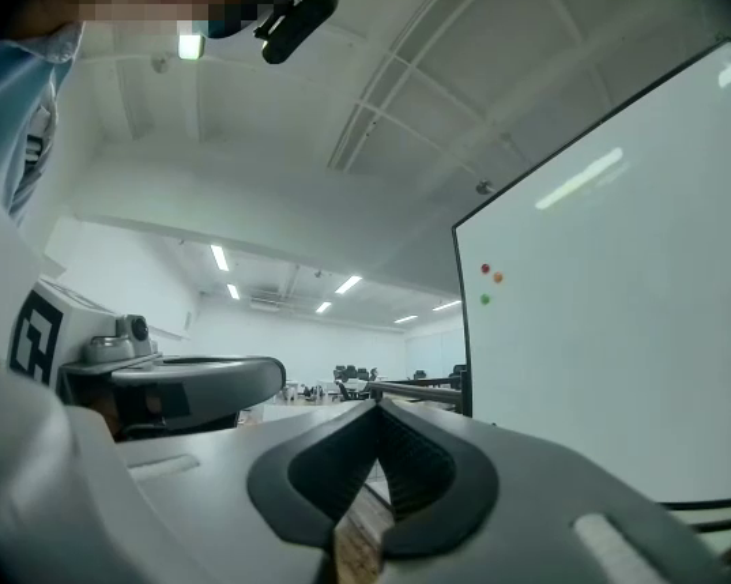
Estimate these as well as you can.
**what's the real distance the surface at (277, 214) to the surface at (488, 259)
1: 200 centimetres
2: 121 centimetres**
1

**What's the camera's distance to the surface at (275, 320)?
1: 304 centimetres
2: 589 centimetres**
2

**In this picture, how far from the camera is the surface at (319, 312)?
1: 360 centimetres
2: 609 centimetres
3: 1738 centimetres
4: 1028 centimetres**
2

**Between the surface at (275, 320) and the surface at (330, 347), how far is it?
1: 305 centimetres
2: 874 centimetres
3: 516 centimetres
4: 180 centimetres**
4

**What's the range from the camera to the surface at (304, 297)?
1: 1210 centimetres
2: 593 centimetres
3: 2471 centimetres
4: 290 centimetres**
2

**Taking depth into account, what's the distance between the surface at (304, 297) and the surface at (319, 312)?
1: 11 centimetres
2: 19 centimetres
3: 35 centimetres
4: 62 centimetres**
4

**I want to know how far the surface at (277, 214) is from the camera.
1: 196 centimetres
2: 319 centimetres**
1

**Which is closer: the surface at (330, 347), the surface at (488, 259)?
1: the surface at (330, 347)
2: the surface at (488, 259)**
2

